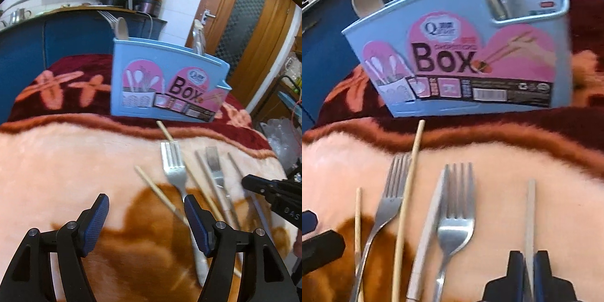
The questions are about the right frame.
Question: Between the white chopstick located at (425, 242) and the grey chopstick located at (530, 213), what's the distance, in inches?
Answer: about 2.5 inches

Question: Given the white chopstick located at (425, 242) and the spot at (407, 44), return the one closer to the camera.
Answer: the white chopstick located at (425, 242)

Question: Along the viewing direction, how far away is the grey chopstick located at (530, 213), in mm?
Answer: about 132 millimeters

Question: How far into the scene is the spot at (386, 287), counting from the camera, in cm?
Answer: about 14.1 centimeters

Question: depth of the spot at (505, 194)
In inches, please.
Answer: about 5.8 inches

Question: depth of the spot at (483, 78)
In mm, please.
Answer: about 188 millimeters

